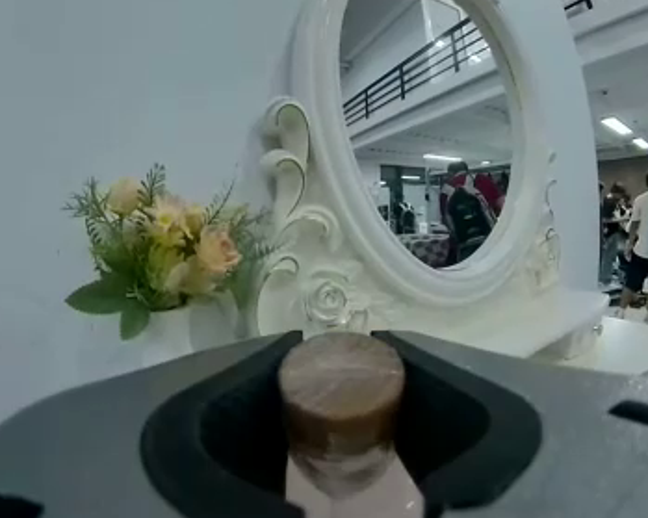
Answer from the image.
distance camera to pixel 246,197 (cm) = 31.8
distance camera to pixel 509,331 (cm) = 41.2
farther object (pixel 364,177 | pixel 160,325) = pixel 364,177
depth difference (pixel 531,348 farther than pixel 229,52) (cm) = 7.2
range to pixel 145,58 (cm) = 24.8
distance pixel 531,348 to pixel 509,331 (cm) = 6.0
